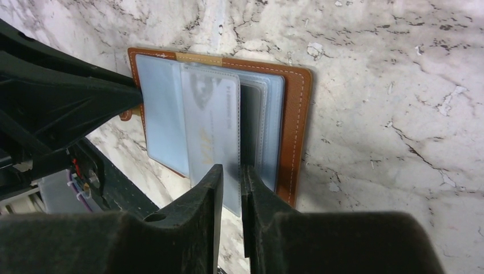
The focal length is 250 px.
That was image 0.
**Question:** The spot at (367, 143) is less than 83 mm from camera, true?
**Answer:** No

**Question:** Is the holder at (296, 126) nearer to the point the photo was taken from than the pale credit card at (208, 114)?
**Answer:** Yes

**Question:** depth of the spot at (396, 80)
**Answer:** 103 mm

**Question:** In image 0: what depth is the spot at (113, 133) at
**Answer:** 289 mm

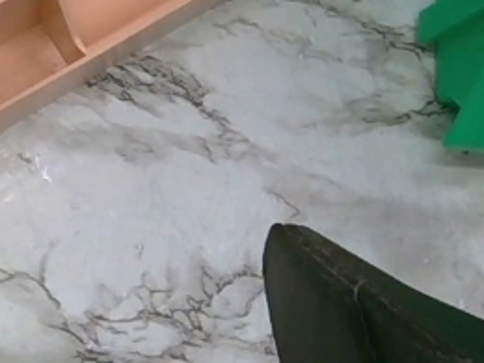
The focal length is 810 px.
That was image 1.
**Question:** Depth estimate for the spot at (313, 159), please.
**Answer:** 358 mm

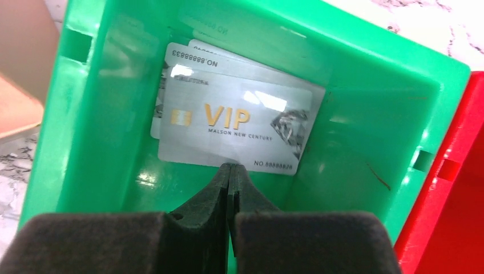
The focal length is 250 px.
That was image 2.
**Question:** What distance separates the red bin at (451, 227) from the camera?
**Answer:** 175 mm

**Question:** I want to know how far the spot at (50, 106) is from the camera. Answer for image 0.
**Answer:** 172 mm

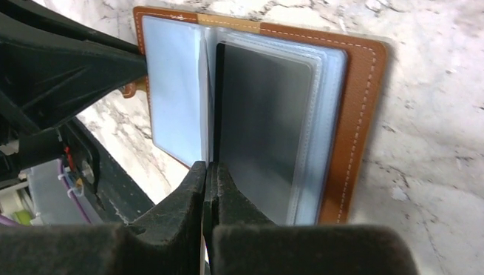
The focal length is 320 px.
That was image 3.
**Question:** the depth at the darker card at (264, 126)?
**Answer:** 158 mm

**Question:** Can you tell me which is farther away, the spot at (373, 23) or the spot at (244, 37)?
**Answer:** The spot at (244, 37)

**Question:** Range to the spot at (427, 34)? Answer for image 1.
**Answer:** 366 mm

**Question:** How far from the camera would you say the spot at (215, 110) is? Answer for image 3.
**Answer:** 181 mm

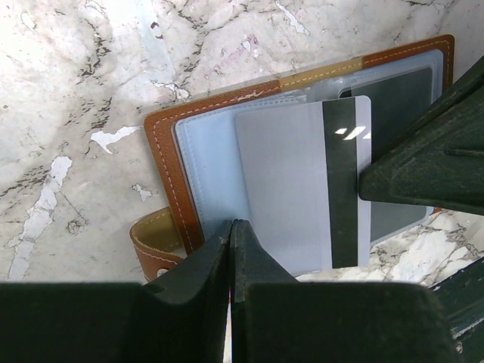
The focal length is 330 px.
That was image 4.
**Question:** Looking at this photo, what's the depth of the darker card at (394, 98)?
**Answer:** 157 mm

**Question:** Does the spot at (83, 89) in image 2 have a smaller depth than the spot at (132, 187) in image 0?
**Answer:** Yes

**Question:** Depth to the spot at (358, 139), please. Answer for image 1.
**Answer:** 365 mm

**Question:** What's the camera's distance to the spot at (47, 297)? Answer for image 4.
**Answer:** 33 mm

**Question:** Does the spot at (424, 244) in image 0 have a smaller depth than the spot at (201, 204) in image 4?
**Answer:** Yes

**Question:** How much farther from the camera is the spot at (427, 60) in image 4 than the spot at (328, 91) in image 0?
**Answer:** 37 mm

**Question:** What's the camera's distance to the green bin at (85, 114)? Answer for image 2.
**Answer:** 66 mm

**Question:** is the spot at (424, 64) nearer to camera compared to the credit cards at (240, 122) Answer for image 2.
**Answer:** Yes

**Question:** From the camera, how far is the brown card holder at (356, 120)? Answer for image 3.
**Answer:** 128 mm

